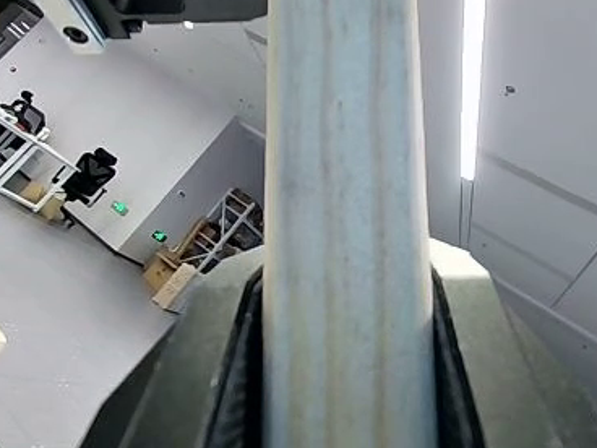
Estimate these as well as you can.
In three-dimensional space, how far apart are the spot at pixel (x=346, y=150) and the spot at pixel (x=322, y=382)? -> ~0.033m
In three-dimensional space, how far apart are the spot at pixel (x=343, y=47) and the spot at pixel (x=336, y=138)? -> ~0.015m
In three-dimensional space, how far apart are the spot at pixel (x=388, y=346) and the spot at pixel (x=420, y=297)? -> ~0.008m
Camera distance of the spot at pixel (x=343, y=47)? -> ~0.077m
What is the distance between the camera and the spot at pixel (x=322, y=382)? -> ~0.067m
